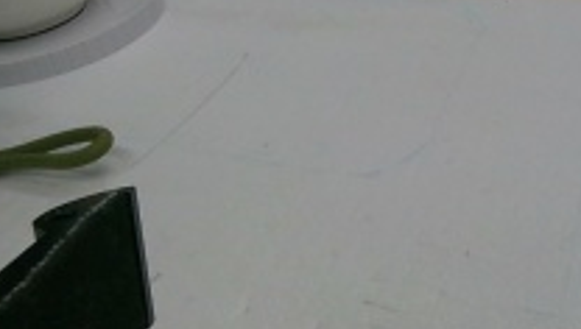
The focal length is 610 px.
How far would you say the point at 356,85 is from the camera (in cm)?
32.7

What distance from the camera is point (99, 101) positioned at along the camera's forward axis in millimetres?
361

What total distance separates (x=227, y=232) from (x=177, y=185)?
0.045 m

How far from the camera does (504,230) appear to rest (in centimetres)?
22.5

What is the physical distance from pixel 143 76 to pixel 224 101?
0.222 ft

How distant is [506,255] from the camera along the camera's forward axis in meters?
0.215

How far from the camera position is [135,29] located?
420 mm

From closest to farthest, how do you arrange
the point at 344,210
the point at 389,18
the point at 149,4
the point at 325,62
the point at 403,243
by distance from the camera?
the point at 403,243 → the point at 344,210 → the point at 325,62 → the point at 389,18 → the point at 149,4

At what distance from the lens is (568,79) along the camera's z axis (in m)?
0.296

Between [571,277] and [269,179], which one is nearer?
[571,277]

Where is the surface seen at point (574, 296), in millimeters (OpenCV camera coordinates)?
(96, 45, 195)

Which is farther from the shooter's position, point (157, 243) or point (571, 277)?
point (157, 243)

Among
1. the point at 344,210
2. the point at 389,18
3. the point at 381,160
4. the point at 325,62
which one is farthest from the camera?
the point at 389,18

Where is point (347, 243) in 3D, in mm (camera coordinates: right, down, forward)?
(23, 31, 235)

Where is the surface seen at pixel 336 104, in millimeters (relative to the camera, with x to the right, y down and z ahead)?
(25, -31, 315)

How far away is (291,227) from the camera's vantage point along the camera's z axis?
0.817 ft

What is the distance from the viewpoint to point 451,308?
20.2cm

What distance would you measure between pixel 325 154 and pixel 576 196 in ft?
0.368

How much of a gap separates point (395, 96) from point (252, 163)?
0.272 feet

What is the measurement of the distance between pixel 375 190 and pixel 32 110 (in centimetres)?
21.7

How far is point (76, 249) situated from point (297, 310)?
14.5cm

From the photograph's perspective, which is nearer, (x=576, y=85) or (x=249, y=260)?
(x=249, y=260)

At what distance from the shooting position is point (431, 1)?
39.1cm
